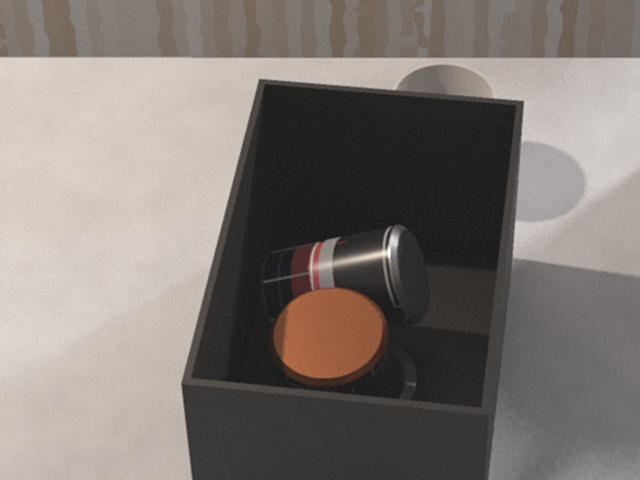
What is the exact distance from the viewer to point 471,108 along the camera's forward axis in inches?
56.81

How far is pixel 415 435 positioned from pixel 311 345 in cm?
13.3

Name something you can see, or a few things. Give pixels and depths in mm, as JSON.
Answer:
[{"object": "can", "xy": [354, 268], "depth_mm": 1407}]

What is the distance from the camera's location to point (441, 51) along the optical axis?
6.929 ft

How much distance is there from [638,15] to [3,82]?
0.720 m

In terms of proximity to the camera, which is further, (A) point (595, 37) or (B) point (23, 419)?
(A) point (595, 37)

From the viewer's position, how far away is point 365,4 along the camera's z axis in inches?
81.39

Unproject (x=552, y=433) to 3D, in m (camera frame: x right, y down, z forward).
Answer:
(0.172, 0.144, 1.435)

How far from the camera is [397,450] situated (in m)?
1.273

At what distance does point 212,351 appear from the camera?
4.375ft

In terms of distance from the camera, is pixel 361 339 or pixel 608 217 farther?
pixel 608 217

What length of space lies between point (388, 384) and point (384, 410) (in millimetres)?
223

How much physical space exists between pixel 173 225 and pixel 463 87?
26.5cm

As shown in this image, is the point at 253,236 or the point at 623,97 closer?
the point at 253,236

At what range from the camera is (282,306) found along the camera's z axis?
1.427 m

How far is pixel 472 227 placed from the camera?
153.4cm

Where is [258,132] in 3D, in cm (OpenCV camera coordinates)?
(-4.6, -8.0, 144.7)

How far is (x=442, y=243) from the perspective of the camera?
1.552m
